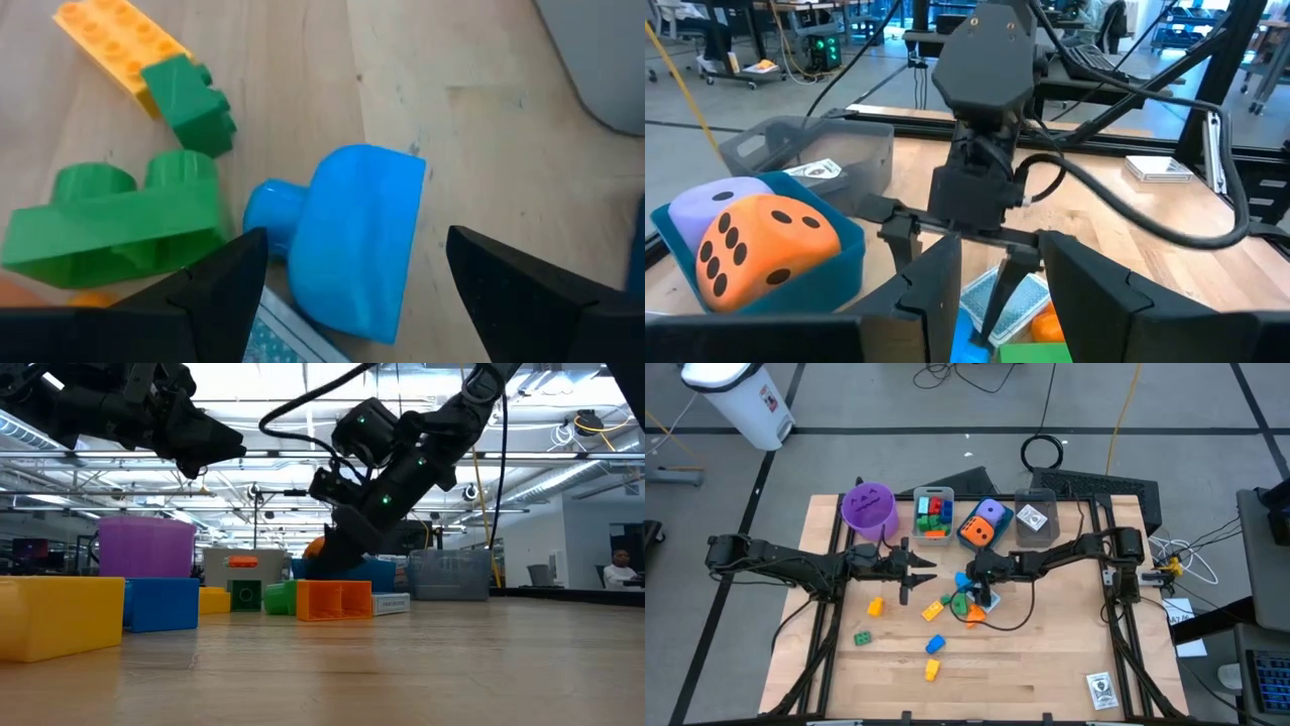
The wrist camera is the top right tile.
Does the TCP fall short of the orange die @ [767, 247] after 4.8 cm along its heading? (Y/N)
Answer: Y
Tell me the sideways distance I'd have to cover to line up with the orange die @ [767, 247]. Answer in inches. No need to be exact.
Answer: 6 left
